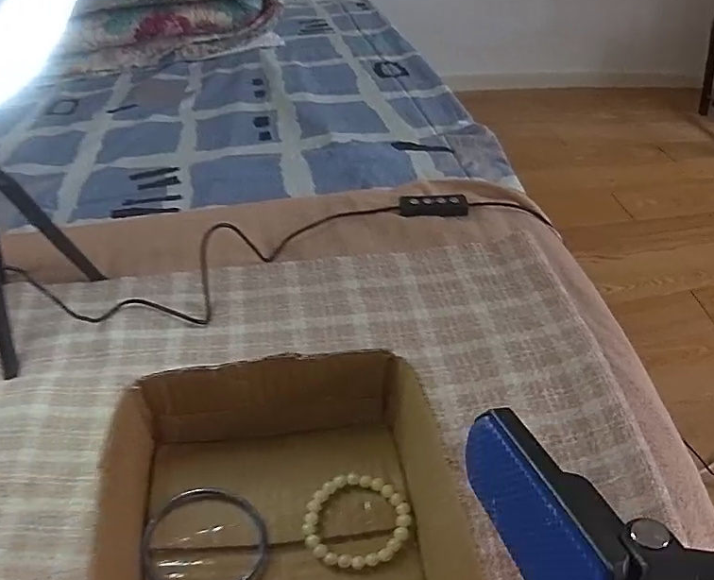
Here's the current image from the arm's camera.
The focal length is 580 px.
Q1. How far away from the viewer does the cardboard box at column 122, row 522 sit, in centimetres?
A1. 27.7 cm

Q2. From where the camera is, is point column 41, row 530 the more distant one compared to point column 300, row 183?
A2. no

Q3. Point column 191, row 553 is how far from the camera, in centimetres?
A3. 29.9 cm

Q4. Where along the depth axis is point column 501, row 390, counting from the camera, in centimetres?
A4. 40.0 cm

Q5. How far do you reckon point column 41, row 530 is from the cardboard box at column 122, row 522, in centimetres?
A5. 7.9 cm

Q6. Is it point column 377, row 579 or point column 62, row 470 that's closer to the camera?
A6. point column 377, row 579

